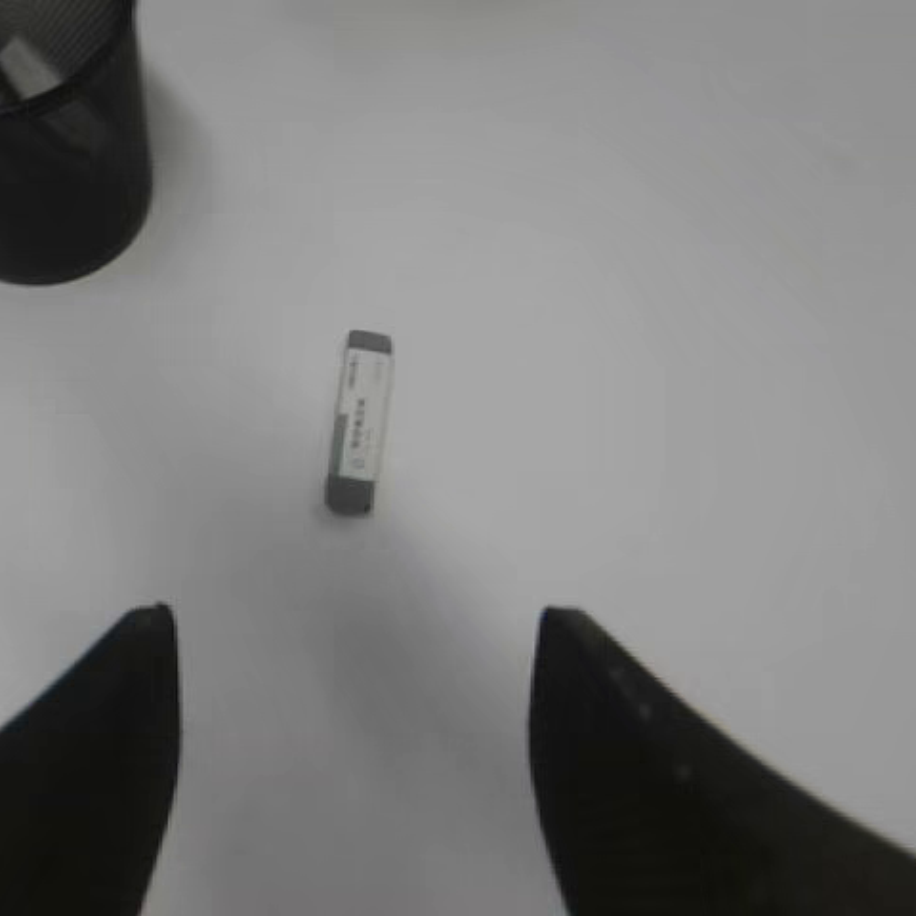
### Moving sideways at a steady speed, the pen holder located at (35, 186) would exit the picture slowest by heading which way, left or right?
Right

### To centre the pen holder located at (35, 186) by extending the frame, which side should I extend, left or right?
Left

